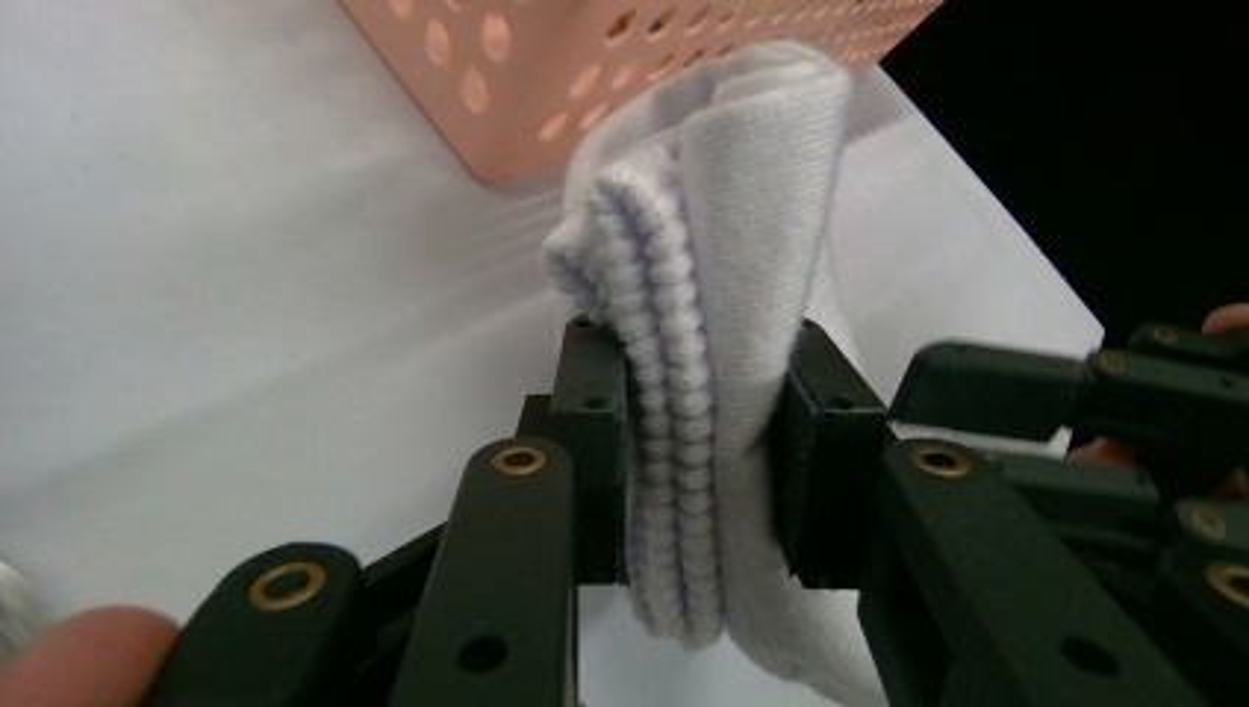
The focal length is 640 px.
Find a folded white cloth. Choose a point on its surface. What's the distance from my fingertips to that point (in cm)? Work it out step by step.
Where the fingertips would meet: pixel (681, 364), depth ~ 11.2 cm
Folded white cloth: pixel (723, 340), depth ~ 9.0 cm
Forward = object depth - fingertip depth = 9.0 - 11.2 = -2.2 cm
Right of the fingertips ~ 0.4 cm
Down from the fingertips ~ -0.4 cm
Straight-line distance = sqrt(forward**2 + right**2 + down**2) = sqrt((-2.2)**2 + 0.4**2 + (-0.4)**2) = 2.3 cm
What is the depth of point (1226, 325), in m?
0.163
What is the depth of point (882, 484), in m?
0.073
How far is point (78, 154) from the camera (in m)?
0.119
